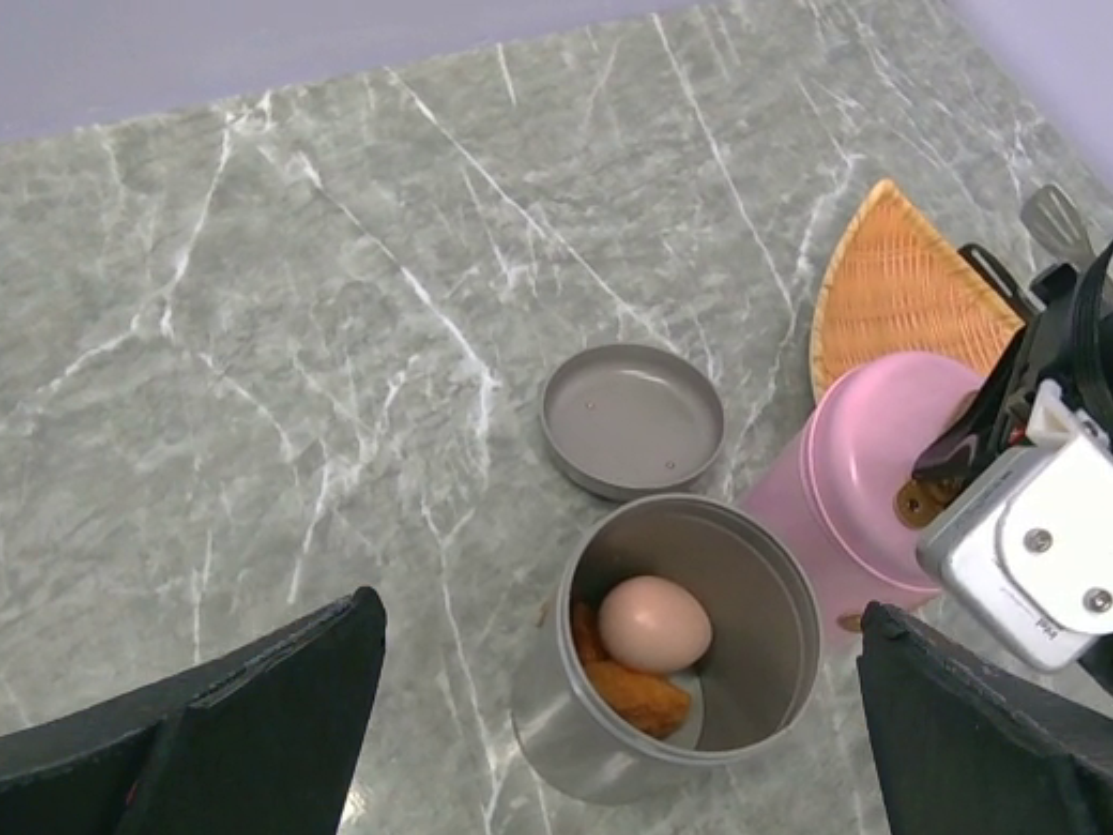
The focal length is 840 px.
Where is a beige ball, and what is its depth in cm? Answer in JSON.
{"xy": [656, 624], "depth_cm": 39.8}
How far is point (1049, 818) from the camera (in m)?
0.078
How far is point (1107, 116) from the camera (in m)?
0.805
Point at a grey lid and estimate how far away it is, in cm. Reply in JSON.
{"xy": [634, 416], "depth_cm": 52.4}
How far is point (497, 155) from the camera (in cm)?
59.2
